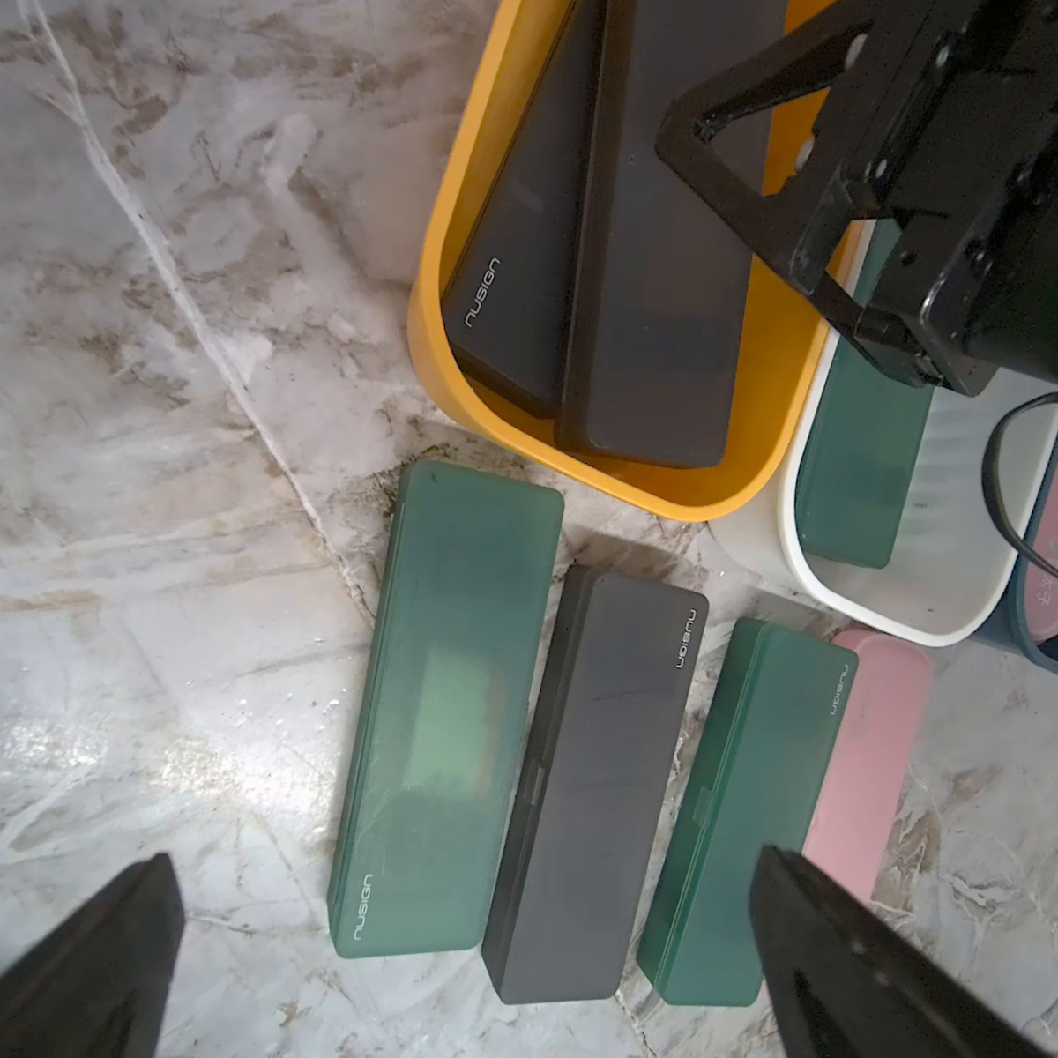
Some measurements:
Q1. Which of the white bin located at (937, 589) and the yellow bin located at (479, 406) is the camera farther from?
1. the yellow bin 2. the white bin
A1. 2.

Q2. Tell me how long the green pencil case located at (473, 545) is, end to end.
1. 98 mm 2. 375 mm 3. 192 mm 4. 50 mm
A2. 3.

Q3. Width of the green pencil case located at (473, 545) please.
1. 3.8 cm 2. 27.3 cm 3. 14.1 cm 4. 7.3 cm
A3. 4.

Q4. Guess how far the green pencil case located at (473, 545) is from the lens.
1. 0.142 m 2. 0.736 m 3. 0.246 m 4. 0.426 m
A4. 3.

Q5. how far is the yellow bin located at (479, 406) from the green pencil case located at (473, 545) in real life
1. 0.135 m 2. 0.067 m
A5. 2.

